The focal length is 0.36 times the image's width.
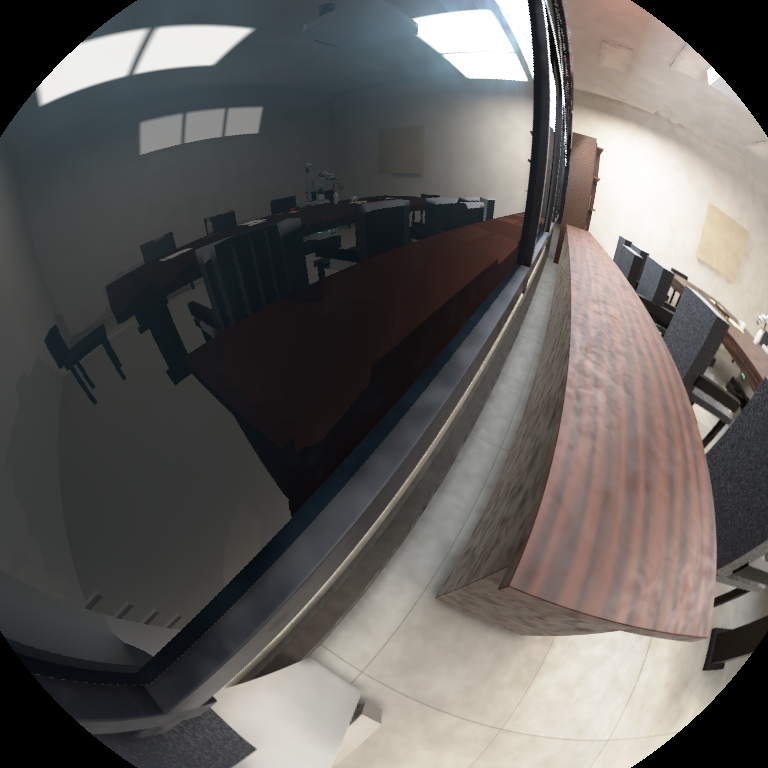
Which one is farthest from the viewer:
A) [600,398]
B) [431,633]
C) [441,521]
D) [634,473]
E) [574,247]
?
[574,247]

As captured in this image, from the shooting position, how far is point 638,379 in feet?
1.606

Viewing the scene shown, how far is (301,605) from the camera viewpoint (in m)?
0.155

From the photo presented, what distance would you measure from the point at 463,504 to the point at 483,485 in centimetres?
14.1

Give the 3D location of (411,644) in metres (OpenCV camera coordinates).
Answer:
(0.098, 0.925, 0.662)

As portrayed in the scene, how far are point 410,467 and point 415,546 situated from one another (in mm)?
925

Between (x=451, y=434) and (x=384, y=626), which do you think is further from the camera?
(x=451, y=434)

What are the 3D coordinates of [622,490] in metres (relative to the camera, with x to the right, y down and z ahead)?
(0.379, 0.169, 0.297)

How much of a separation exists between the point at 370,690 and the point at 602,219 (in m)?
7.175

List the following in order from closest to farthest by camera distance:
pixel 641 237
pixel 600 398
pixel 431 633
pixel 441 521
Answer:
pixel 600 398 < pixel 431 633 < pixel 441 521 < pixel 641 237

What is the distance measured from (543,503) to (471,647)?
0.856m

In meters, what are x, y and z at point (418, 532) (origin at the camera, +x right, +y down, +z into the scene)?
(0.141, 0.607, 1.008)

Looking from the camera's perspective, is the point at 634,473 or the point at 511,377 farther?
the point at 511,377

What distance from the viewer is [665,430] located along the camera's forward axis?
367 mm

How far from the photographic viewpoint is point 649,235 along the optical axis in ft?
10.371

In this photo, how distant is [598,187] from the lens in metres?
3.344

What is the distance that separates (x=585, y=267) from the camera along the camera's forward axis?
1.220 metres

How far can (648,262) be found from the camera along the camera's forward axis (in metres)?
1.512

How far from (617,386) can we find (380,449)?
597 millimetres

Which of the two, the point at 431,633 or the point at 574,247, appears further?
the point at 574,247

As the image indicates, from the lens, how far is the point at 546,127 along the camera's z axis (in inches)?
13.88

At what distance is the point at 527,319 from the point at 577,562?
8.217 feet

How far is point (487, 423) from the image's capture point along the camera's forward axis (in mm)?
1427
